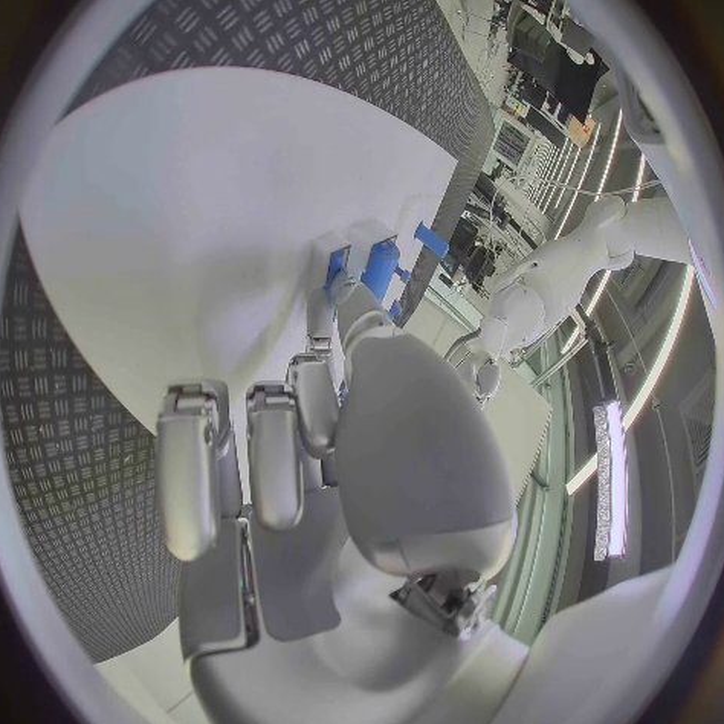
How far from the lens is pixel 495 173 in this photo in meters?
1.970

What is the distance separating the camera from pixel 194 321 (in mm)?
70

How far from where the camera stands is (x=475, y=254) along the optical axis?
1.494m

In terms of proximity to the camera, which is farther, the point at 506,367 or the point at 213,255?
the point at 506,367

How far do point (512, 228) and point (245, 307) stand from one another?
883mm

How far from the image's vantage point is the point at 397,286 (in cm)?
30.8

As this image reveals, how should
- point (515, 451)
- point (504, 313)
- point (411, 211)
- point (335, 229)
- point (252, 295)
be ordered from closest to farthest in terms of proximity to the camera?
1. point (252, 295)
2. point (335, 229)
3. point (411, 211)
4. point (504, 313)
5. point (515, 451)

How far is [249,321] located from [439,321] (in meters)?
1.216

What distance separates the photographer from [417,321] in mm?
1193

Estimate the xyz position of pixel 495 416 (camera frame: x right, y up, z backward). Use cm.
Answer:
(80.0, -25.8, -106.9)

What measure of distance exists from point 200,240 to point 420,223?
0.796 feet

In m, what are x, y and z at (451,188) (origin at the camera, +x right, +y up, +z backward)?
(0.159, 0.243, -0.294)

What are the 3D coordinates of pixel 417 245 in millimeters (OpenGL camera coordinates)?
(86, 143, -290)

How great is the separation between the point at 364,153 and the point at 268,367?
0.425 ft

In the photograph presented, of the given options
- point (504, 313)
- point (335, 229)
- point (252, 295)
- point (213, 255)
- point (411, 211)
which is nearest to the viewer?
point (213, 255)

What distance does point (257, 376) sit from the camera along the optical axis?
0.431ft

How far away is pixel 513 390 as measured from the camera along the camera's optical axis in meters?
1.061

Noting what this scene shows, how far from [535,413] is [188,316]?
154.5 centimetres

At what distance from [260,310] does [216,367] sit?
0.035 meters

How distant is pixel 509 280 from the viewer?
29.8cm

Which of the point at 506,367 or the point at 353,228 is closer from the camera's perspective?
the point at 353,228

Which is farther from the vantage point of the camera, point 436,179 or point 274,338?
point 436,179

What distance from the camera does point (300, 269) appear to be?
0.371 ft
